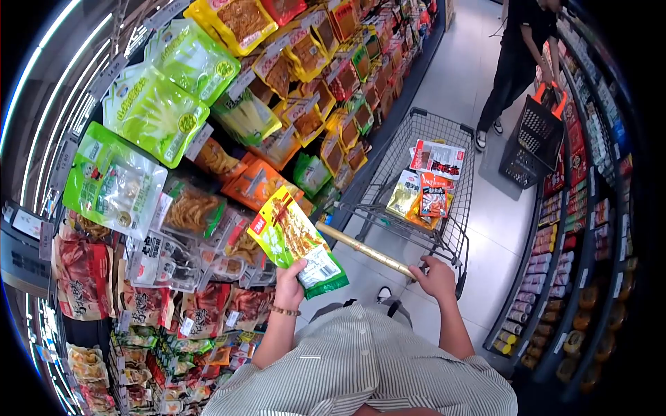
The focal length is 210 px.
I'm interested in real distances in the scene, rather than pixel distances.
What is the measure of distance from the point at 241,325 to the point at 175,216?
881 millimetres

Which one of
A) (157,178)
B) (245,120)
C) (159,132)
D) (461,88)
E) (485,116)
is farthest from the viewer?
(461,88)

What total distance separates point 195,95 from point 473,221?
5.789ft

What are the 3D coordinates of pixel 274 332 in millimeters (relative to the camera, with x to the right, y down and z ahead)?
(-104, 282, 421)

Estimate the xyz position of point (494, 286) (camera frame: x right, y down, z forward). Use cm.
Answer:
(130.6, 58.1, 112.3)

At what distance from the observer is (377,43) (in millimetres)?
1076

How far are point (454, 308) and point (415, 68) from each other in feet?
7.543

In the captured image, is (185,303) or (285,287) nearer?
(285,287)

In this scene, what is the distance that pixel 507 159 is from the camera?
116.7cm

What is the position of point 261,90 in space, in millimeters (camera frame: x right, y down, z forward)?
(-243, -489, 756)

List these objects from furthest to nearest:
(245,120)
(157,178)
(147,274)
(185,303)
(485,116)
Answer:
(485,116)
(185,303)
(245,120)
(147,274)
(157,178)

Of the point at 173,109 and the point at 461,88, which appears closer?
the point at 173,109

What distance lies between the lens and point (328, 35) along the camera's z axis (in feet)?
2.437

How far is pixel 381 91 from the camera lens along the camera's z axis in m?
1.357

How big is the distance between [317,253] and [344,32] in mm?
1049

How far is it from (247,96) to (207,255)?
65.9 cm

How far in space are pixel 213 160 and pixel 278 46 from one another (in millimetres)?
451

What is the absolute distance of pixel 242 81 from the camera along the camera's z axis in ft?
1.566

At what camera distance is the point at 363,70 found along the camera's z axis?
3.477 feet

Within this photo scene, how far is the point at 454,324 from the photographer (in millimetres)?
382

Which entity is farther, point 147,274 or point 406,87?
point 406,87

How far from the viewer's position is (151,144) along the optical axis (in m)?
0.384

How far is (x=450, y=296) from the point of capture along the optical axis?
0.431 m
